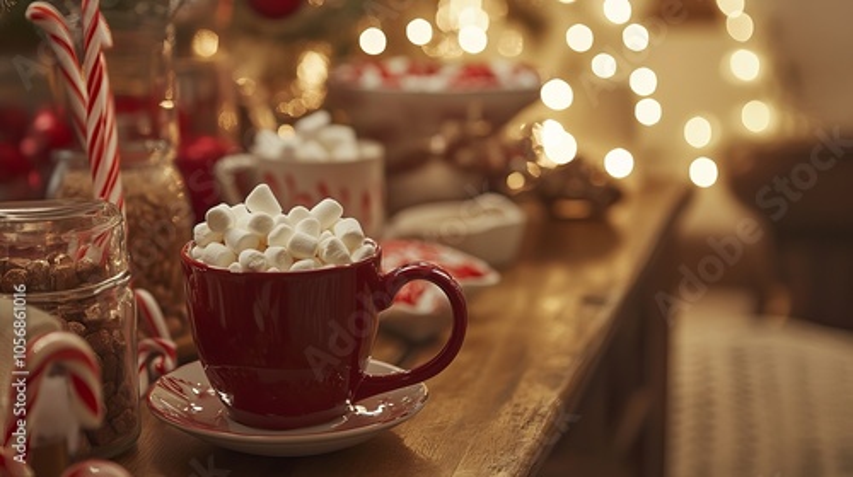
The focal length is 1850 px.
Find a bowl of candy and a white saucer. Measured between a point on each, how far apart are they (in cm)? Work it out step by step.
Bowl of candy: pixel (429, 99), depth ≈ 136.2 cm
White saucer: pixel (323, 438), depth ≈ 87.9 cm
Difference across the image ≈ 20.4 cm
Depth difference = 136.2 − 87.9 = 48.3 cm
Distance = √(difference across the image² + depth difference²) = √(20.4² + 48.3²) = 52.4 cm
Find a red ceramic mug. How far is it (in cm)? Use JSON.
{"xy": [304, 338], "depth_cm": 87.5}
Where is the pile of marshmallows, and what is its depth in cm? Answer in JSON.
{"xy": [278, 235], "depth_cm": 88.0}
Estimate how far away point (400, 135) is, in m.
1.380
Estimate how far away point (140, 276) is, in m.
1.041
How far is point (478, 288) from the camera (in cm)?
117.3
